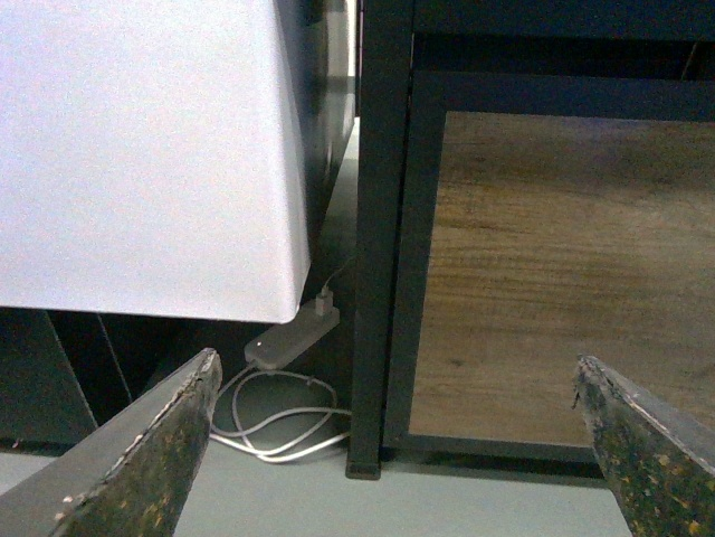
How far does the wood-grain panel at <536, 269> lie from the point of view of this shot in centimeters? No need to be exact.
42 centimetres
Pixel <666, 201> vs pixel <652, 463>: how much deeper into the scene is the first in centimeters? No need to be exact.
30 centimetres
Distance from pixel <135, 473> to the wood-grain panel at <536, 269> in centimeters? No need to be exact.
41 centimetres
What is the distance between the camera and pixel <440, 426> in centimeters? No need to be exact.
56 centimetres
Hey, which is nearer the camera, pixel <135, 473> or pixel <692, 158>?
Pixel <135, 473>
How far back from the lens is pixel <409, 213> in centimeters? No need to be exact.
40 centimetres
